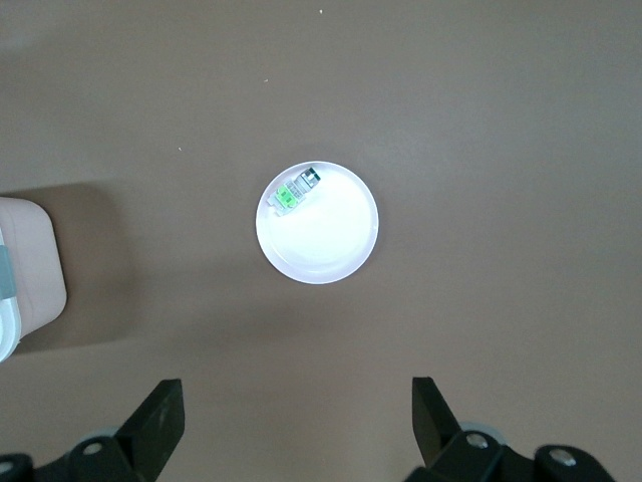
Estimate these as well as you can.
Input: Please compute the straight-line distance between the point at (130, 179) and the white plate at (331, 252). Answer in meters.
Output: The distance is about 0.332m.
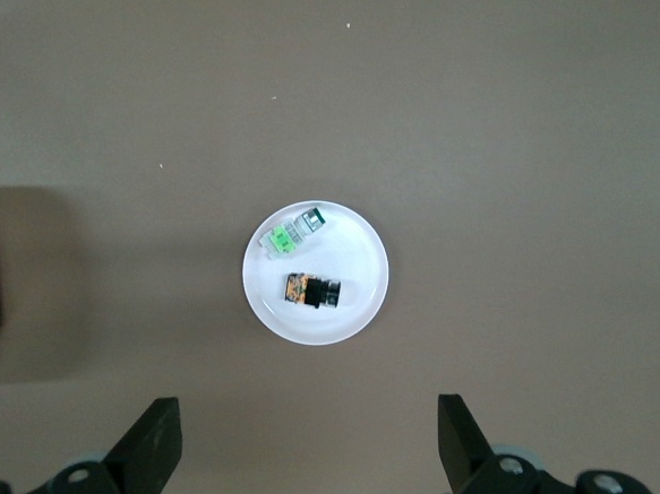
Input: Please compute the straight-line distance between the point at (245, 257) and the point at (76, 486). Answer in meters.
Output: The distance is about 0.458m.
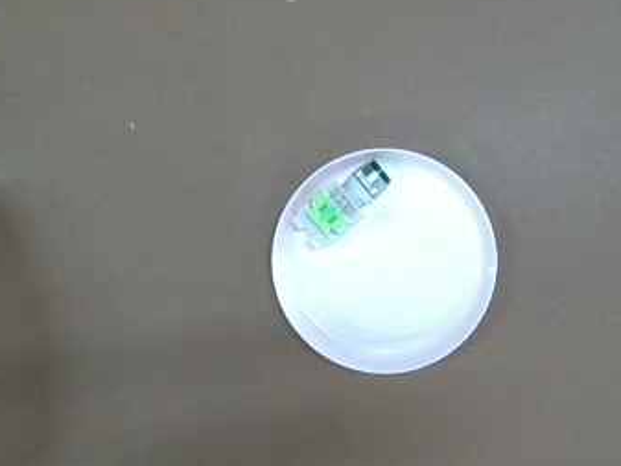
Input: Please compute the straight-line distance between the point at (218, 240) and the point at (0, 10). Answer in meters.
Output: The distance is about 0.261m.
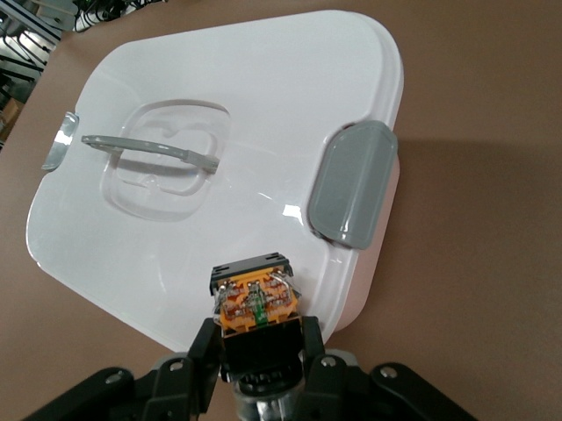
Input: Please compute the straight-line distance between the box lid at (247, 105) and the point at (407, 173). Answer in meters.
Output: The distance is about 0.169m.
